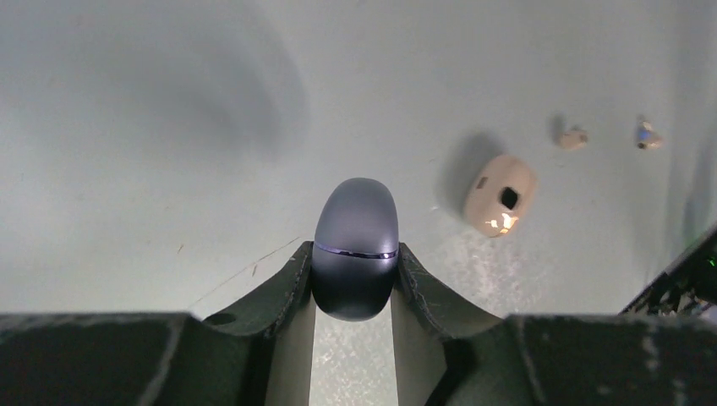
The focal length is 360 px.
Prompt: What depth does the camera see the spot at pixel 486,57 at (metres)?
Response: 0.219 metres.

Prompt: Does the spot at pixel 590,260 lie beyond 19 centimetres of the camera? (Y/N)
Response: Y.

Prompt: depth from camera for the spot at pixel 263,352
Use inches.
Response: 2.0 inches.

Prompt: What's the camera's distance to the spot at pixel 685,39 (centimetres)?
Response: 32.0 centimetres.

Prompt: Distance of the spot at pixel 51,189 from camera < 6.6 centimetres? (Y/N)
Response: N.

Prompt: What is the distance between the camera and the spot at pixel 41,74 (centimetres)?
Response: 12.6 centimetres.

